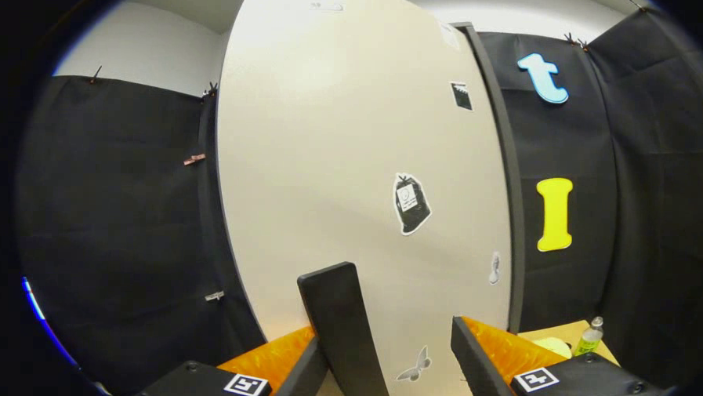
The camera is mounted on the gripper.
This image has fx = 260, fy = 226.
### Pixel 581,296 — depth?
25.2 in.

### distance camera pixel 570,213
26.0 in.

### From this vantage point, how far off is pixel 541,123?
26.5 in.

